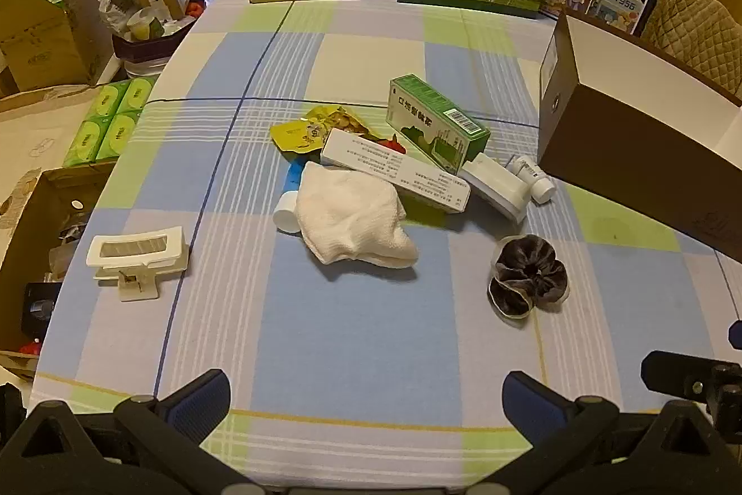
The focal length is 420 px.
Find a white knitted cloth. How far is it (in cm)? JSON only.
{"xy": [348, 213], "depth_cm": 31.2}
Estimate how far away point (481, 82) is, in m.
0.501
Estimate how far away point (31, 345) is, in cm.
49.2
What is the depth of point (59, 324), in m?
0.281
